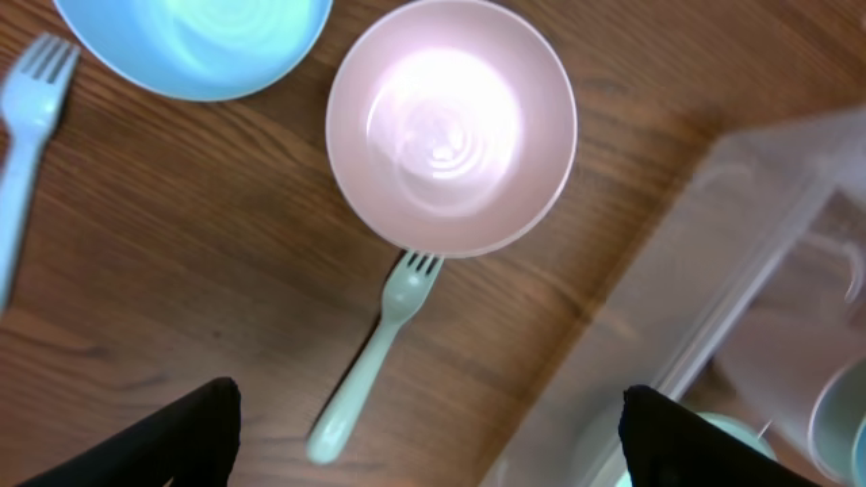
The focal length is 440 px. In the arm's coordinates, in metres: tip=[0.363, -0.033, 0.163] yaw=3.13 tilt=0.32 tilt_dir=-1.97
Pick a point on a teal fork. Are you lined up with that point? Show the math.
Teal fork: at (413, 275)
Spot straight below the gripper: (398, 254)
Offset right in the picture ≈ 0.008 m
Offset up in the picture ≈ -0.011 m
Picture right, in the arm's axes = (cos(yaw), sin(yaw)) = (cos(3.13), sin(3.13)) = (-1.000, 0.012)
Picture up, in the arm's axes = (-sin(yaw), cos(yaw)) = (-0.012, -1.000)
Move = offset right × picture right + offset up × picture up = 0.008 × (-1.000, 0.012) + (-0.011) × (-0.012, -1.000) = (-0.008, 0.011) m
Goal = tip + move = (0.363, -0.033) + (-0.008, 0.011) = (0.355, -0.022) m
Length of the move = √((-0.008)² + 0.011²) = 0.014 m
Lined up (within 0.02 m)? 0.014 < 0.02, so yes
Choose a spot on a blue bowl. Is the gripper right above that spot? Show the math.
Blue bowl: at (199, 49)
Spot straight below the gripper: (398, 254)
Offset right in the picture ≈ -0.104 m
Offset up in the picture ≈ 0.112 m
Picture right, in the arm's axes = (cos(yaw), sin(yaw)) = (cos(3.13), sin(3.13)) = (-1.000, 0.012)
Picture up, in the arm's axes = (-sin(yaw), cos(yaw)) = (-0.012, -1.000)
Move = offset right × picture right + offset up × picture up = -0.104 × (-1.000, 0.012) + 0.112 × (-0.012, -1.000) = (0.103, -0.113) m
Goal = tip + move = (0.363, -0.033) + (0.103, -0.113) = (0.466, -0.146) m
Length of the move = √(0.103² + (-0.113)²) = 0.153 m
Lined up (within 0.02 m)? 0.153 ≥ 0.02, so no
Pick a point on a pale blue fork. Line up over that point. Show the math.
Pale blue fork: at (41, 73)
Spot straight below the gripper: (398, 254)
Offset right in the picture ≈ -0.181 m
Offset up in the picture ≈ 0.096 m
Picture right, in the arm's axes = (cos(yaw), sin(yaw)) = (cos(3.13), sin(3.13)) = (-1.000, 0.012)
Picture up, in the arm's axes = (-sin(yaw), cos(yaw)) = (-0.012, -1.000)
Move = offset right × picture right + offset up × picture up = -0.181 × (-1.000, 0.012) + 0.096 × (-0.012, -1.000) = (0.180, -0.098) m
Goal = tip + move = (0.363, -0.033) + (0.180, -0.098) = (0.543, -0.131) m
Length of the move = √(0.180² + (-0.098)²) = 0.205 m
Already lined up (within 0.02 m)? 0.205 ≥ 0.02, so no
